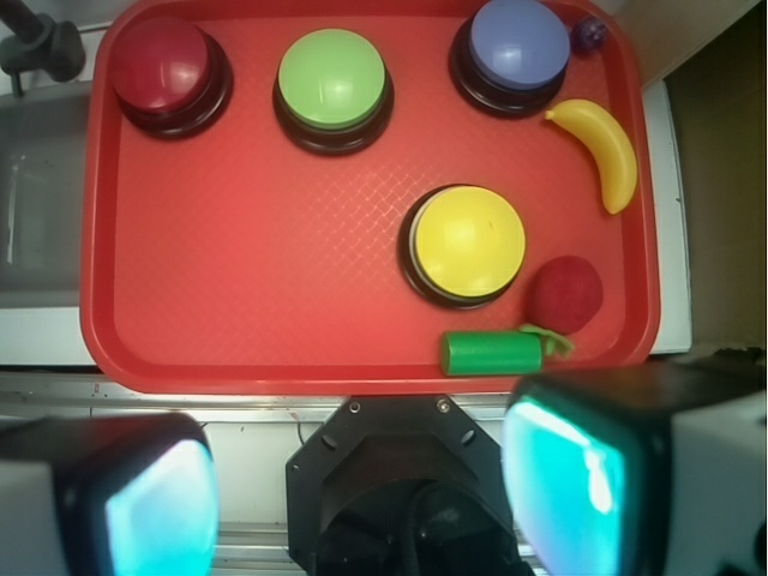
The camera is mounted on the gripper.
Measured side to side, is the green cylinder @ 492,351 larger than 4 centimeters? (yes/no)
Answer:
No.
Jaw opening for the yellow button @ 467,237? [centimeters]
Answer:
7.2 centimeters.
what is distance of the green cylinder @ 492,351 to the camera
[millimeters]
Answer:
253 millimeters.
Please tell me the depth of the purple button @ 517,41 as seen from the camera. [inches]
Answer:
10.0 inches.
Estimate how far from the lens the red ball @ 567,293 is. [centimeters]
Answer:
25.4 centimeters.
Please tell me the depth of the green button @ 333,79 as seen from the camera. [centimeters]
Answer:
25.6 centimeters.
